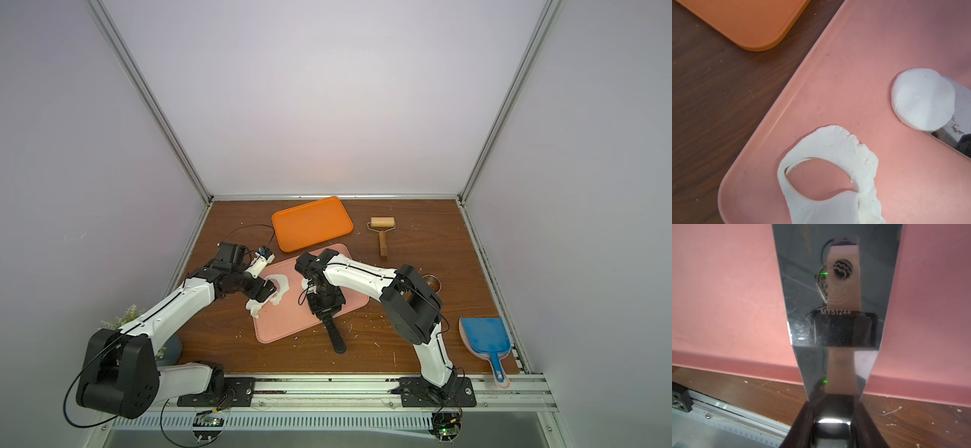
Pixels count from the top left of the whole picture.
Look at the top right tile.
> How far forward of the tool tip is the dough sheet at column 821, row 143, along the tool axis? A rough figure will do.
8 cm
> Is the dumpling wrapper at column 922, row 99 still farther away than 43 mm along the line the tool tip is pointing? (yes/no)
Yes
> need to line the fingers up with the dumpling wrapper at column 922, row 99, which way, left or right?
Right
